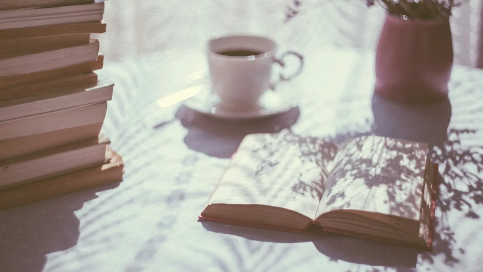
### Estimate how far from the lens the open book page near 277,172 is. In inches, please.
The depth is 31.4 inches.

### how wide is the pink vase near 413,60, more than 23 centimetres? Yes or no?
no

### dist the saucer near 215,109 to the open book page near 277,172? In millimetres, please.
187 millimetres or so.

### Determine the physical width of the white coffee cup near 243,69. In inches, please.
Looks like 4.6 inches.

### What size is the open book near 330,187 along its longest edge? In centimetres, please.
Around 22.4 centimetres, longest side.

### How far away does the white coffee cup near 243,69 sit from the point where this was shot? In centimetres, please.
The depth is 93.1 centimetres.

